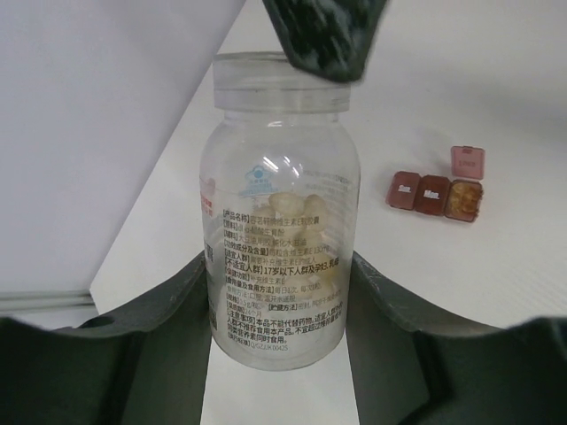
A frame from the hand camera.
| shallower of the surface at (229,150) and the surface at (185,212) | surface at (229,150) |
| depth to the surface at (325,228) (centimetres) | 9.8 |
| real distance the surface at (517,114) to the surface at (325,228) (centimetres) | 32.8 |
